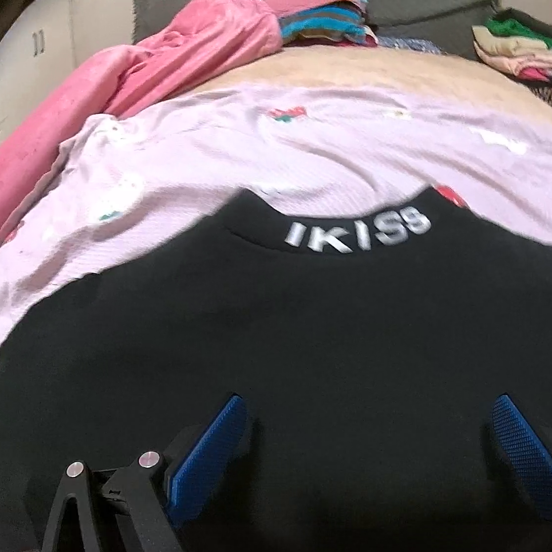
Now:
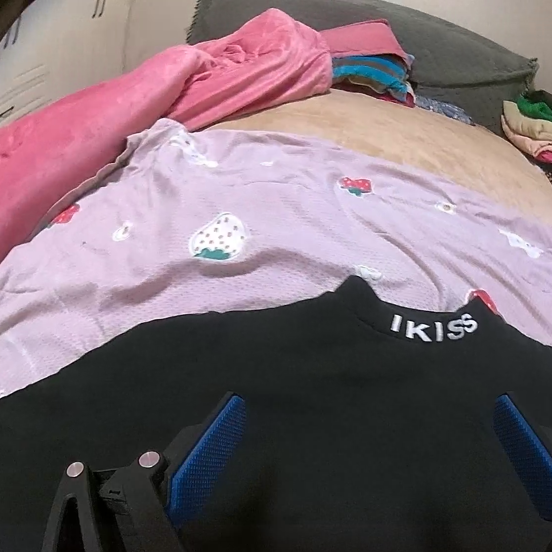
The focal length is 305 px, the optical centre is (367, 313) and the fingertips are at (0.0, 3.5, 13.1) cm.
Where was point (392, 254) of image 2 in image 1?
[317, 165]
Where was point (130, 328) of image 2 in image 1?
[26, 313]
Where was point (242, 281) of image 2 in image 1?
[129, 235]
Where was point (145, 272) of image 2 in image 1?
[43, 256]
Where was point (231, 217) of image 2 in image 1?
[132, 176]
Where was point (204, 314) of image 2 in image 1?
[82, 279]
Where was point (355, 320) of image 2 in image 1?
[233, 241]
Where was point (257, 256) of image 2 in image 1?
[142, 203]
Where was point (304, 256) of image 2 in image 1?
[192, 188]
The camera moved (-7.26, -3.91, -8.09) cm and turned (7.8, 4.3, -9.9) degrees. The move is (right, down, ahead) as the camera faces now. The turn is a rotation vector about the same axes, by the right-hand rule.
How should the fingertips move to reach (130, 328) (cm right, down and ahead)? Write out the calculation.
Same point in image 1: (26, 313)
Lens distortion: too large to triangulate
Estimated depth ≈ 17.2 cm
Right of the camera ≈ -17.2 cm
Down from the camera ≈ 1.1 cm
Offset = (right, down, depth) − fingertips = (-17.2, 1.1, 17.2) − (0.0, 3.5, 13.1) = (-17.2, -2.4, 4.1) cm
Would closing now pinch that exact spot? no
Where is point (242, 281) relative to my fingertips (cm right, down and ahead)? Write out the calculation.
Same point in image 1: (129, 235)
Lens distortion: too large to triangulate
Estimated depth ≈ 24.8 cm
Right of the camera ≈ -10.8 cm
Down from the camera ≈ -2.8 cm
Offset = (right, down, depth) − fingertips = (-10.8, -2.8, 24.8) − (0.0, 3.5, 13.1) = (-10.8, -6.3, 11.7) cm
Would closing now pinch that exact spot? no
